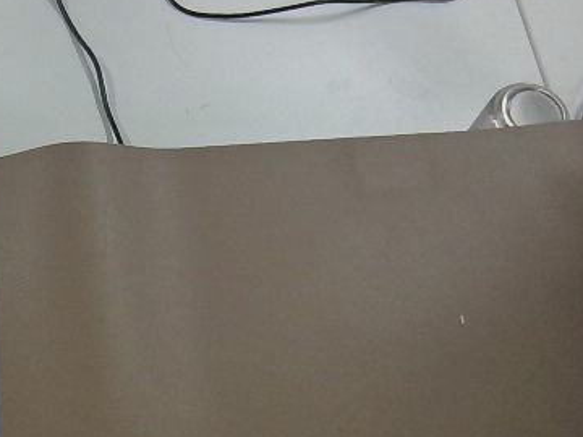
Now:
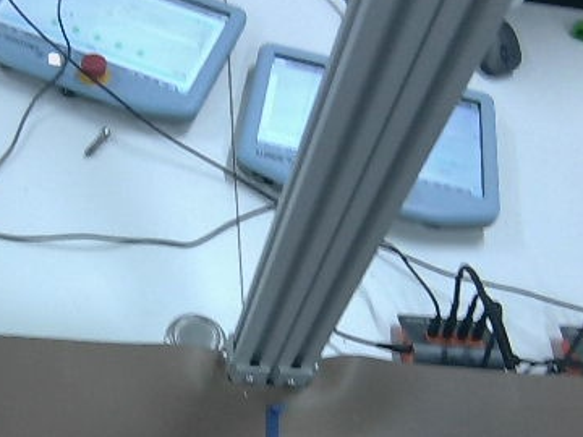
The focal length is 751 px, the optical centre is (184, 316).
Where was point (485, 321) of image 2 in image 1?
out of view
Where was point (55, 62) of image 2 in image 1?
out of view
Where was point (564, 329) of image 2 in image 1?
out of view
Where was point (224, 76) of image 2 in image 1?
out of view
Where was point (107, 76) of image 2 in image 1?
out of view
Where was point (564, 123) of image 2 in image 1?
out of view
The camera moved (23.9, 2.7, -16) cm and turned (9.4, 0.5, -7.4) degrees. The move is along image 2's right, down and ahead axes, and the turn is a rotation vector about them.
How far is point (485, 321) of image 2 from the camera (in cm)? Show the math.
In image 1: out of view, so can't triangulate
Depth ≈ 62.1 cm
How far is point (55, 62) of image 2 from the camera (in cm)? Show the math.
In image 1: out of view, so can't triangulate
Depth ≈ 80.2 cm
